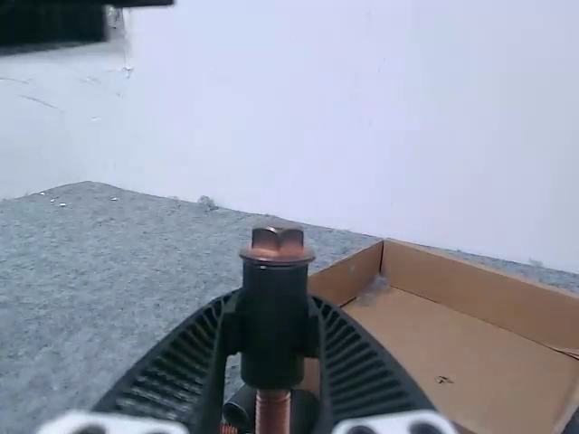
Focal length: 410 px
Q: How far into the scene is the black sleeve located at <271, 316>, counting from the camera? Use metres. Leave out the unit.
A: 0.113
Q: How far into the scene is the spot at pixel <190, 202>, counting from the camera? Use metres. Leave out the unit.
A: 0.602
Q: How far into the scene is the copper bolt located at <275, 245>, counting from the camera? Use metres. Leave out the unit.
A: 0.111
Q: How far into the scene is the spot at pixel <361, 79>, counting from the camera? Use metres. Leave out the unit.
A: 0.450
